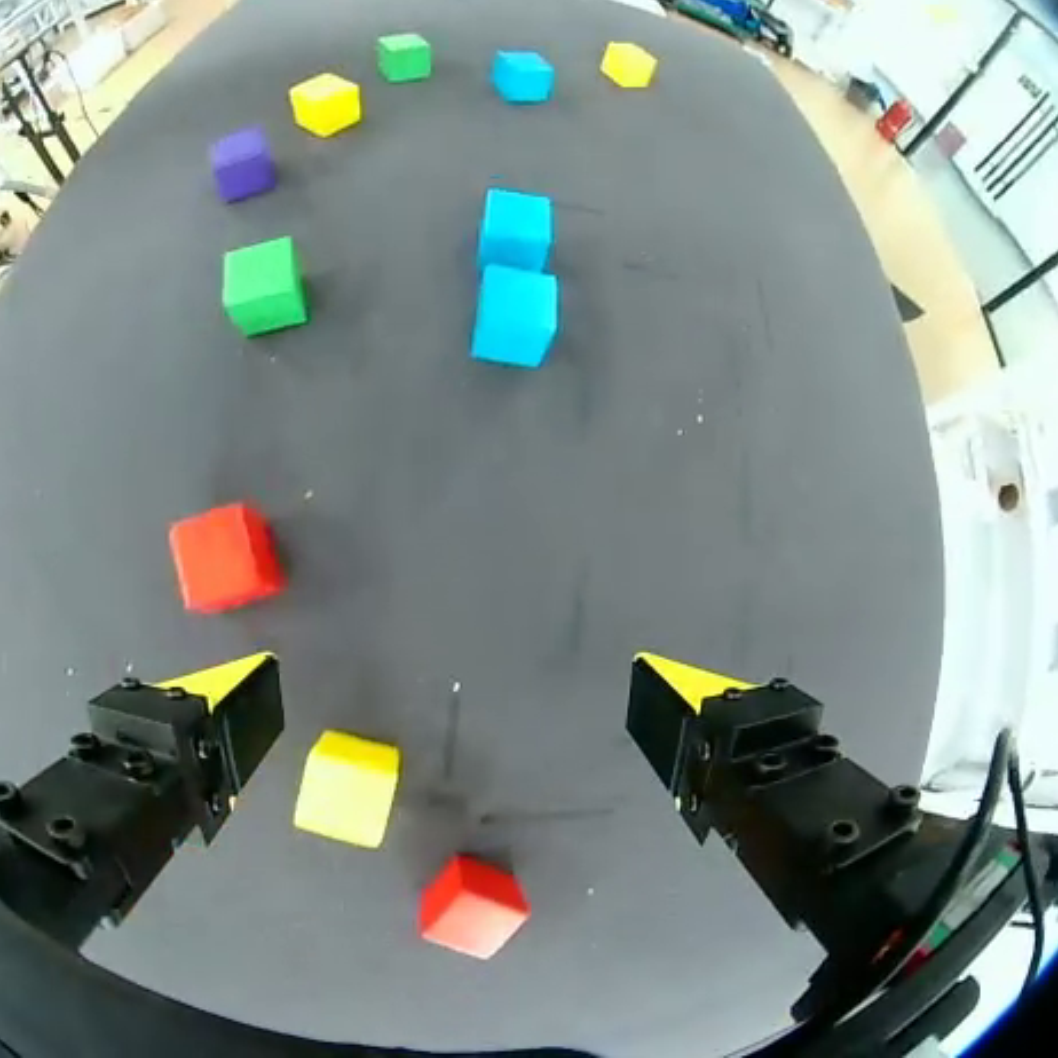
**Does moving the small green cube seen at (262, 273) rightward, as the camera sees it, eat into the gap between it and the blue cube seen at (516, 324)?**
yes

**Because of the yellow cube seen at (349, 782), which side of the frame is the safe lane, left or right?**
right

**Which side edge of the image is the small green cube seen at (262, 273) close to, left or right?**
left

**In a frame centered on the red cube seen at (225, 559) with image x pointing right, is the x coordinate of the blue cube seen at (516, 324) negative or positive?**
positive

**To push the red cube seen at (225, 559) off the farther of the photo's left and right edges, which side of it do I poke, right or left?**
left

